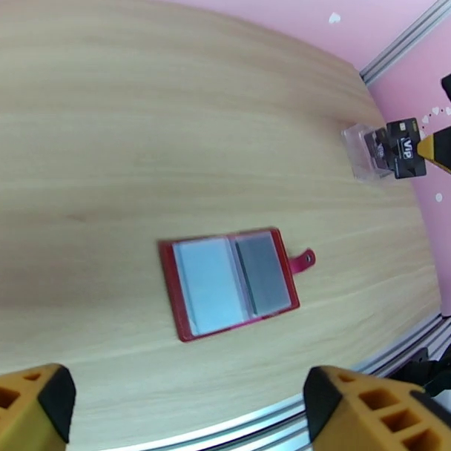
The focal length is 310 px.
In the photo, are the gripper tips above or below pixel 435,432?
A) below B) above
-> B
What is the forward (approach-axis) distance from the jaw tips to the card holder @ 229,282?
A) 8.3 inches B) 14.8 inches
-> A
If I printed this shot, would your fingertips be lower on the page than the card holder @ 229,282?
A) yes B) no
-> A
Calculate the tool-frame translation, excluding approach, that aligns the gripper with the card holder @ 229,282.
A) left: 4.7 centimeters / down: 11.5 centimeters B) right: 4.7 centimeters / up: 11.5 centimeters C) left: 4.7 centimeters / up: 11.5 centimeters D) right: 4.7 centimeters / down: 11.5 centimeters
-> D
